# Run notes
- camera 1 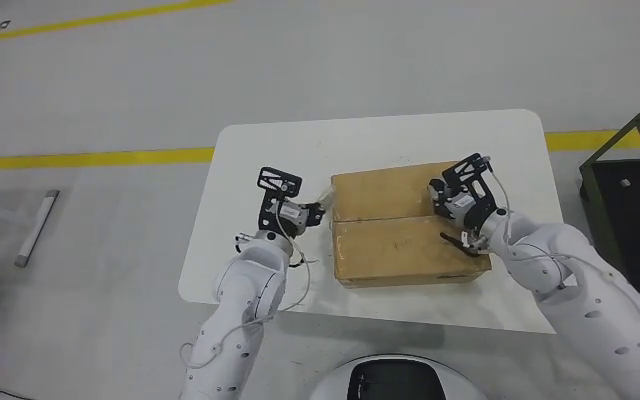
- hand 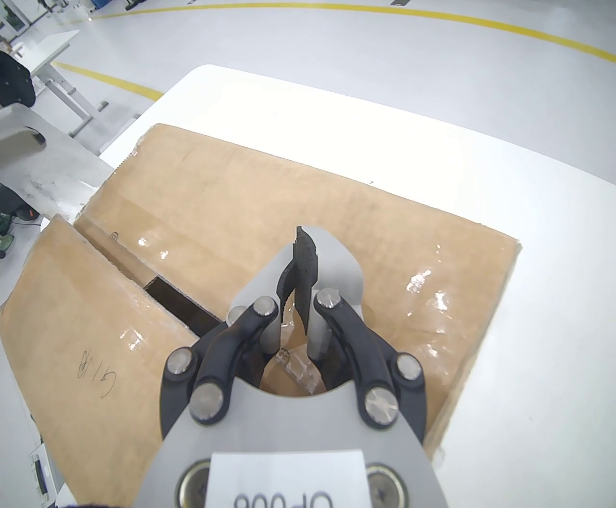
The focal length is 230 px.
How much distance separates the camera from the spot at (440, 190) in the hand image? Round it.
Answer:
29 centimetres
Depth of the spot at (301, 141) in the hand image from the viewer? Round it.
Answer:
39 centimetres
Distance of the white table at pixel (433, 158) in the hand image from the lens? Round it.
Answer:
31 centimetres
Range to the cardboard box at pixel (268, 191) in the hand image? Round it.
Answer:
15 centimetres
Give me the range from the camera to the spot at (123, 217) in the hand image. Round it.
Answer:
18 centimetres
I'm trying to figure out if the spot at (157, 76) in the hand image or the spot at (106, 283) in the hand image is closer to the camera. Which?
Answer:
The spot at (106, 283) in the hand image
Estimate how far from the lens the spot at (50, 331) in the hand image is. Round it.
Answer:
15 centimetres
